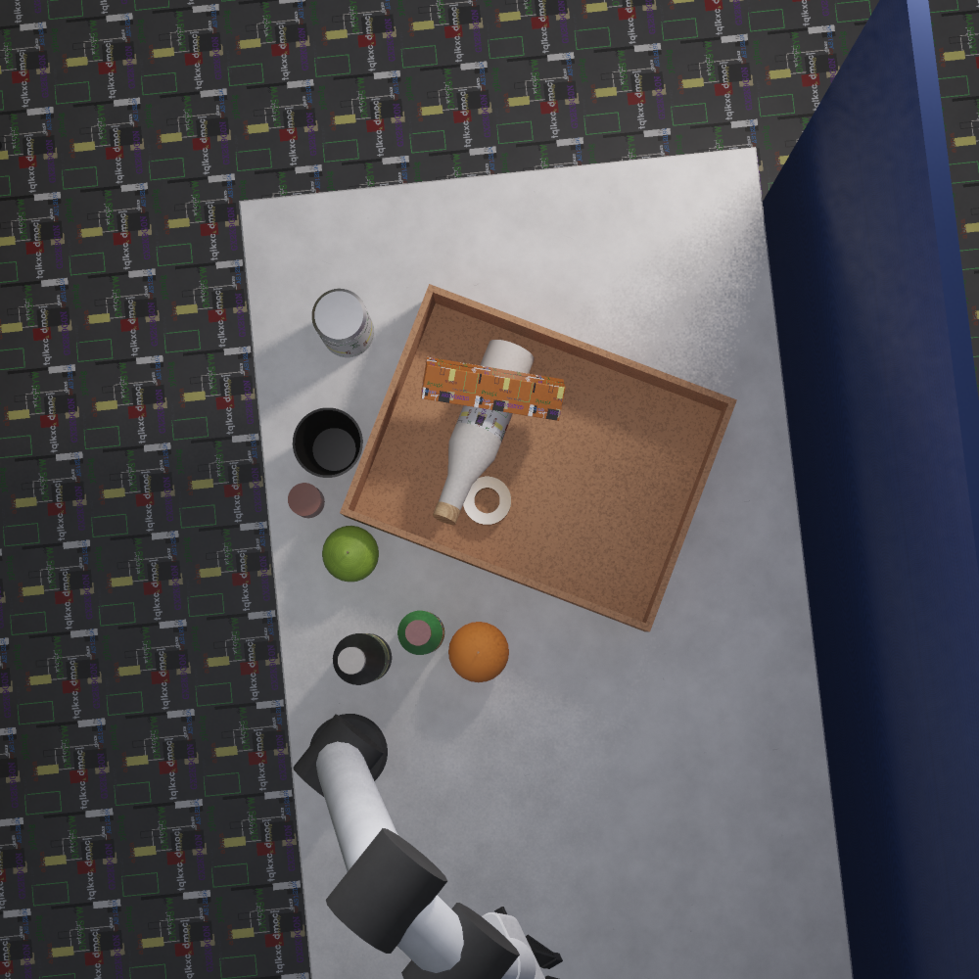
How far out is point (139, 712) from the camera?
3.081 metres

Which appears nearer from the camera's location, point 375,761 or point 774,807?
point 375,761

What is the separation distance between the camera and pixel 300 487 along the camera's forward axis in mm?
2178

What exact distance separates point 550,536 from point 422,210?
1.456ft

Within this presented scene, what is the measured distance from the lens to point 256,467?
3113 millimetres

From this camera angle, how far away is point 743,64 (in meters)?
3.160

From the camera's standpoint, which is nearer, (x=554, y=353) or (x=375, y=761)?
(x=375, y=761)

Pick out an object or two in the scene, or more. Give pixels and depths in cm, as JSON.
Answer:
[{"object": "can", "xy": [343, 322], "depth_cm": 211.7}]

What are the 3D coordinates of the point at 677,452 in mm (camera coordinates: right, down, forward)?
(235, -46, 2219)

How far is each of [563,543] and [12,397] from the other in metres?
1.327

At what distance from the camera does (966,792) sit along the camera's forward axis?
175.5 cm

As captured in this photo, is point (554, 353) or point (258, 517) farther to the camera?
point (258, 517)

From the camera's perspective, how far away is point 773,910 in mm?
2175

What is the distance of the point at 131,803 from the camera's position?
3.069 metres

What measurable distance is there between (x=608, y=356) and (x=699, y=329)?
148 millimetres

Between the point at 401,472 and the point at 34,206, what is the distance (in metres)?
1.262

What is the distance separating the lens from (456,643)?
2.149m

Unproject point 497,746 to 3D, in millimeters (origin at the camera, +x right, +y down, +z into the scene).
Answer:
(10, 317, 2196)
